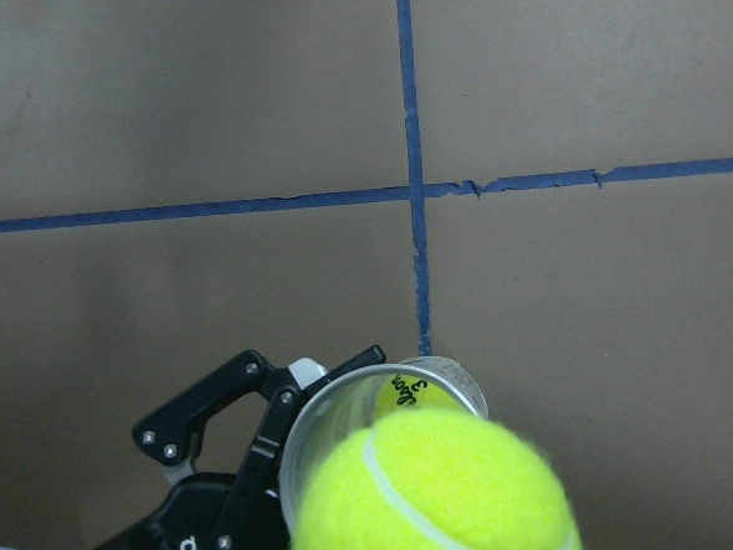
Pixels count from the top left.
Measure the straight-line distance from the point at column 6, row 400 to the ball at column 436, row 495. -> 44.3 cm
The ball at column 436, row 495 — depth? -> 13.9 cm
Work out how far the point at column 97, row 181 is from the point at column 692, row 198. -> 44.3 cm
